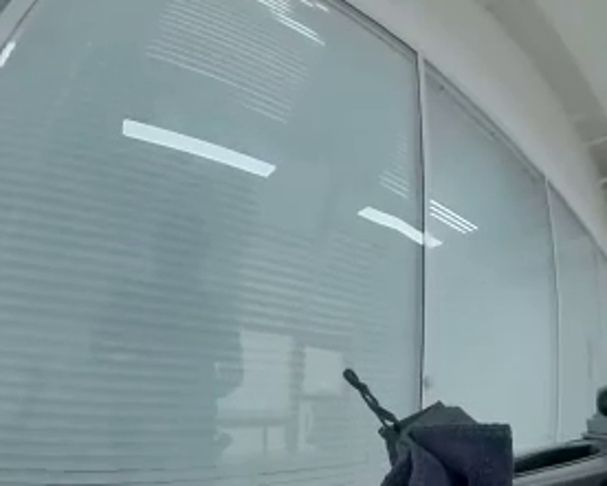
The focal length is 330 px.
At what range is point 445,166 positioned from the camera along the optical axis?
3.463 ft

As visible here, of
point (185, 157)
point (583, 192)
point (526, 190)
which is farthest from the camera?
point (583, 192)

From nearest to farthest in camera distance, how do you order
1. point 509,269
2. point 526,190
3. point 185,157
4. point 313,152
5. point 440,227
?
point 185,157
point 313,152
point 440,227
point 509,269
point 526,190

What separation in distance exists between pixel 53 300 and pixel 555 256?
1.86 meters

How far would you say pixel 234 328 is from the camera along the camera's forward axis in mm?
590

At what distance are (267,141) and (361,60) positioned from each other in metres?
0.48

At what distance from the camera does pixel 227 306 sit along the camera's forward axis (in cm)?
59.7

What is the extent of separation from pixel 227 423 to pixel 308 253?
37.6 cm

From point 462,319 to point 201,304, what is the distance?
73.1cm

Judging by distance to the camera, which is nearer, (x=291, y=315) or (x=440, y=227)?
(x=291, y=315)

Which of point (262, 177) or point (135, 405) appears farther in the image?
point (262, 177)

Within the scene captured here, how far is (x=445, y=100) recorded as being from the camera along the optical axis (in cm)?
118.2

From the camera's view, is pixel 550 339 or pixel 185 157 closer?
pixel 185 157

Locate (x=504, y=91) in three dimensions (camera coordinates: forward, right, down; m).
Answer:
(1.549, 0.975, -0.838)

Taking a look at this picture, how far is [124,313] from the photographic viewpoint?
51.2cm

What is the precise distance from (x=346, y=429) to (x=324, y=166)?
60.2 centimetres

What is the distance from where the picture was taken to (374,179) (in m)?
0.87

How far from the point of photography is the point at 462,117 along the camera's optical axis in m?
1.22

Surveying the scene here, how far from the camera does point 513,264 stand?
113.7cm

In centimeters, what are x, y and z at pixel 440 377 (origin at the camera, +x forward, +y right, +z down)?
(77.8, 36.5, 34.4)

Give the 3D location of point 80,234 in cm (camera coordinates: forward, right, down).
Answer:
(51.7, -36.1, -3.2)

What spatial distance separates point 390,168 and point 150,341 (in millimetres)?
723

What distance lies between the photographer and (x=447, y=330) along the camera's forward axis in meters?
0.84
